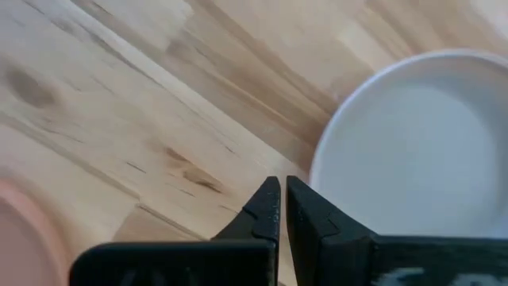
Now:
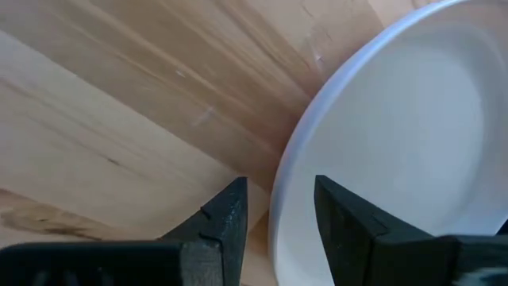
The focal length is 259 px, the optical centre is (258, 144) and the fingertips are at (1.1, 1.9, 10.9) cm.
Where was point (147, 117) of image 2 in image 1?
[244, 127]
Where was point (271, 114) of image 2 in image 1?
[309, 127]
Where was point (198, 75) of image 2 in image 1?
[269, 107]
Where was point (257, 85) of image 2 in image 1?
[300, 111]
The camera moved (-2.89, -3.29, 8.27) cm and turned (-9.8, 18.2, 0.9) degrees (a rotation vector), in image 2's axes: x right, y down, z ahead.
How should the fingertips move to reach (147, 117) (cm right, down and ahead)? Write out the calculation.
In image 1: (244, 127)
Lens distortion: small
Corrected for the turn = (244, 127) rotated by (9.8, -18.2, -0.9) degrees = (155, 79)
Parallax in y = 79 - 117 = -38 px
Pixels from centre = 79 - 144 = -65 px
Depth = (focal length * move down - pixels from centre * move ahead) / parallax = (259 * (-3.29) - (-65) * 8.27) / (-38) = (-852.11 - (-537.55)) / (-38) = -314.56 / (-38) = 8.3 cm
Right of the camera = (x - centre x) * depth / focal length = (147 - 258) * 8.3 / 259 = -3.6 cm
Down from the camera = (y - centre y) * depth / focal length = (117 - 144) * 8.3 / 259 = -0.9 cm
From the fingertips = (right, down, depth) - fingertips = (-3.6, -0.9, 8.3) - (1.1, 1.9, 10.9) = (-4.7, -2.8, -2.6) cm
Between the fingers? no
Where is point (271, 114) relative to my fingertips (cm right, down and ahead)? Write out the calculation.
In image 1: (309, 127)
Lens distortion: small
Corrected for the turn = (309, 127) rotated by (9.8, -18.2, -0.9) degrees = (225, 81)
Parallax in x = 225 - 271 = -46 px
Pixels from centre = 225 - 258 = -33 px
Depth = (focal length * move right - pixels from centre * move ahead) / parallax = (259 * (-2.89) - (-33) * 8.27) / (-46) = (-748.51 - (-272.91)) / (-46) = -475.6 / (-46) = 10.3 cm
Right of the camera = (x - centre x) * depth / focal length = (271 - 258) * 10.3 / 259 = 0.5 cm
Down from the camera = (y - centre y) * depth / focal length = (114 - 144) * 10.3 / 259 = -1.2 cm
From the fingertips = (right, down, depth) - fingertips = (0.5, -1.2, 10.3) - (1.1, 1.9, 10.9) = (-0.6, -3.1, -0.6) cm
Between the fingers? no
